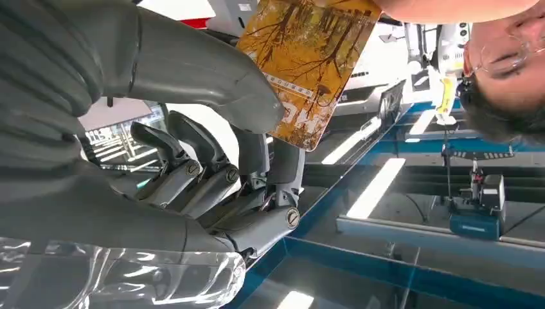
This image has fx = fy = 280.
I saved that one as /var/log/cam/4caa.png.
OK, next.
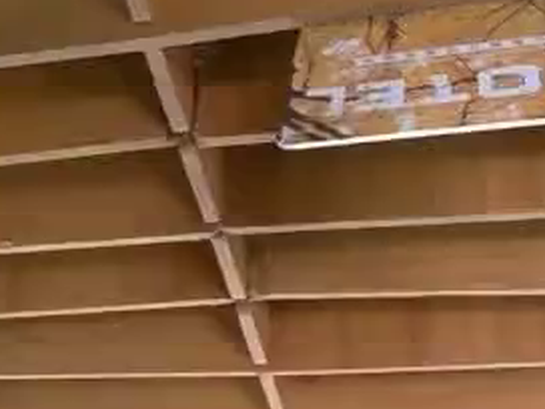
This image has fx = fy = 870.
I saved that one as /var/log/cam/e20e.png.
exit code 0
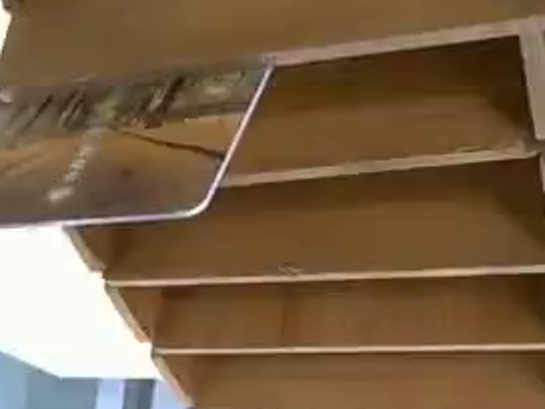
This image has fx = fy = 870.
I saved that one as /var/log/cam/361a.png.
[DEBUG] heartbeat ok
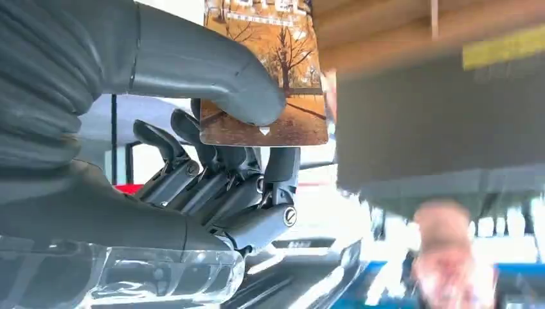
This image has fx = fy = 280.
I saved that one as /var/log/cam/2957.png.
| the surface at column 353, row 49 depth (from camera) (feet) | 0.7 |
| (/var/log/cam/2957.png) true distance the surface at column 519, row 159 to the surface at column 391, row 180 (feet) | 0.3 |
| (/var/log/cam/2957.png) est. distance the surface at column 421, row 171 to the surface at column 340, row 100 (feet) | 0.4 |
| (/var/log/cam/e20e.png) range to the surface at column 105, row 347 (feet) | 0.8 |
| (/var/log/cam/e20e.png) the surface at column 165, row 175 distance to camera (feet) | 0.7 |
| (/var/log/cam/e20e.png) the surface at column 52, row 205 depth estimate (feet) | 0.7 |
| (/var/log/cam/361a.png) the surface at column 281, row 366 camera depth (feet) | 0.7 |
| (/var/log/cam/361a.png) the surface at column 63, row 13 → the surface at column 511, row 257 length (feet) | 0.3 |
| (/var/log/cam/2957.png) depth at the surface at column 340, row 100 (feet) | 1.1 |
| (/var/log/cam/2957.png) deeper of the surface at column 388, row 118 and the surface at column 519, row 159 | surface at column 388, row 118 |
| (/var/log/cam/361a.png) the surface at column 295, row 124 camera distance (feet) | 0.5 |
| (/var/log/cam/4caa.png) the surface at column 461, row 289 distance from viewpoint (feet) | 5.5 |
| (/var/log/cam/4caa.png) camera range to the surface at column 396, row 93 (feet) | 16.1 |
